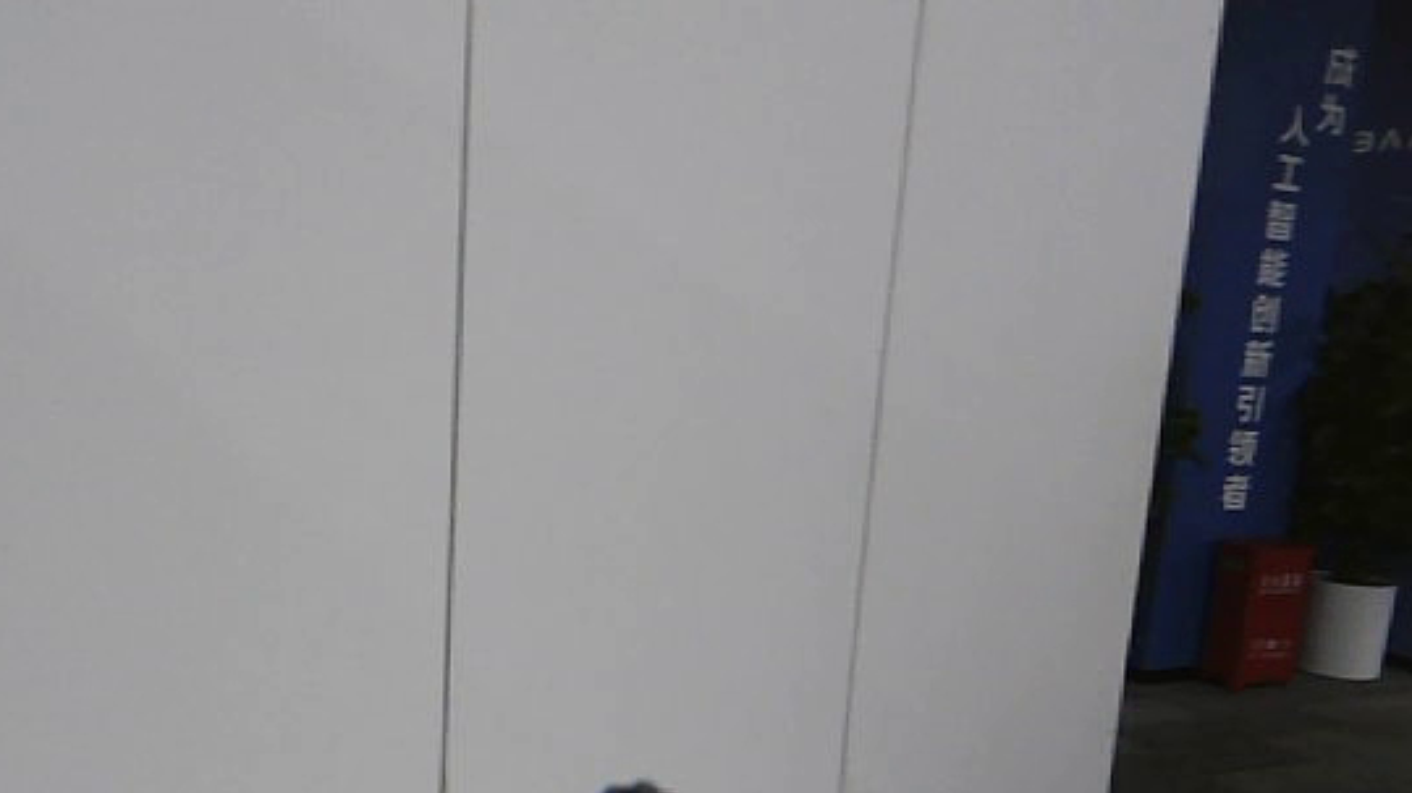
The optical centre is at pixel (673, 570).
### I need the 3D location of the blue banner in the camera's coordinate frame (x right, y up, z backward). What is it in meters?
(2.387, 1.052, -4.902)

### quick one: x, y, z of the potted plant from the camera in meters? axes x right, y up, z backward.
(2.745, 0.562, -4.929)

